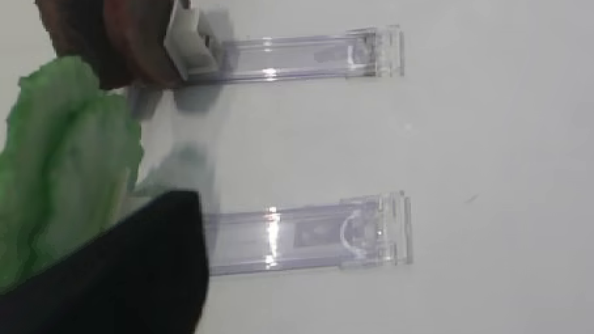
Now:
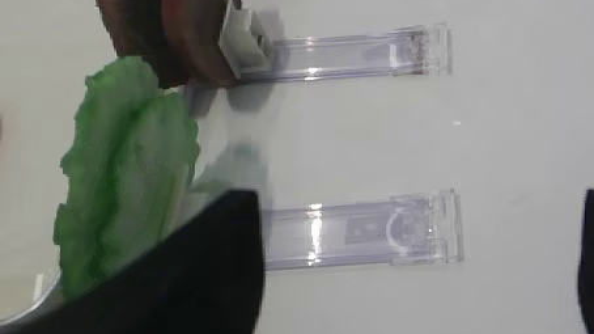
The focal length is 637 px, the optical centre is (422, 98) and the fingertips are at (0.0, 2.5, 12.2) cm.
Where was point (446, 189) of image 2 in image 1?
[396, 191]
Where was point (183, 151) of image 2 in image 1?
[125, 154]
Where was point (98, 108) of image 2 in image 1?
[32, 110]
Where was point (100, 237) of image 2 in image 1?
[32, 242]
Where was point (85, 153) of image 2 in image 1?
[17, 157]
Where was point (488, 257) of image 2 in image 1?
[438, 259]
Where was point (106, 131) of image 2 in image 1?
[41, 134]
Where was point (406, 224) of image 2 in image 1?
[355, 227]
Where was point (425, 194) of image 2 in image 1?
[376, 196]
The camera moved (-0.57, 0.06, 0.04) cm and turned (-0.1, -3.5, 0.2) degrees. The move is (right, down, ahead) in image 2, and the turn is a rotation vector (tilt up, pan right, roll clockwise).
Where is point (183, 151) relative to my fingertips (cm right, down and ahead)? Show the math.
Same point in image 1: (125, 154)
Lens distortion: small, but the parallax is too slight for a reliable depth
Depth ~ 33.1 cm
Right of the camera = (x - centre x) * depth / focal length = (183 - 422) * 33.1 / 637 = -12.4 cm
Down from the camera = (y - centre y) * depth / focal length = (151 - 98) * 33.1 / 637 = 2.8 cm
Offset = (right, down, depth) - fingertips = (-12.4, 2.8, 33.1) - (0.0, 2.5, 12.2) = (-12.4, 0.3, 20.9) cm
Is that point where the fingertips would close? no
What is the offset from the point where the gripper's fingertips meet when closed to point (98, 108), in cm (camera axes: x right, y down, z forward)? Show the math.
Same point in image 1: (32, 110)
Lens distortion: small, but the parallax is too slight for a reliable depth
Depth ~ 25.8 cm
Right of the camera = (x - centre x) * depth / focal length = (98 - 422) * 25.8 / 637 = -13.1 cm
Down from the camera = (y - centre y) * depth / focal length = (108 - 98) * 25.8 / 637 = 0.4 cm
Offset = (right, down, depth) - fingertips = (-13.1, 0.4, 25.8) - (0.0, 2.5, 12.2) = (-13.1, -2.1, 13.6) cm
Is that point where the fingertips would close? no
